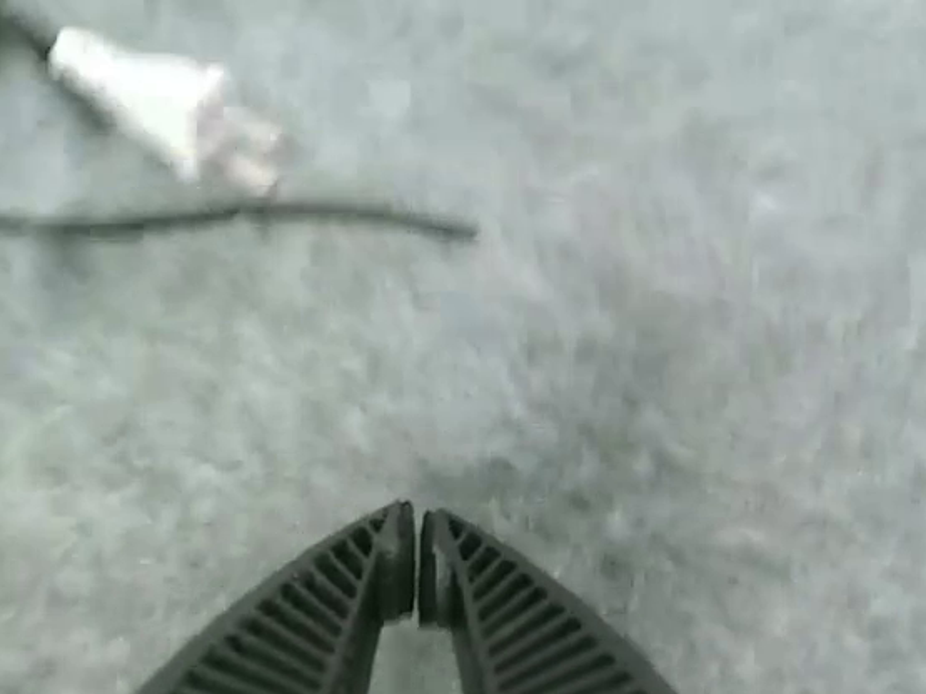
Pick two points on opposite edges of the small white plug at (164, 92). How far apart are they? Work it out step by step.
Actual size ≈ 5.8 cm
Edges: (85, 30), (276, 181)
Size in the image = √((276 − 85)² + (181 − 30)²) = 243 px
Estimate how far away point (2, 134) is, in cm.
16.6
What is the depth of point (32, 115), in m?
0.17
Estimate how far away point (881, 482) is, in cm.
19.2
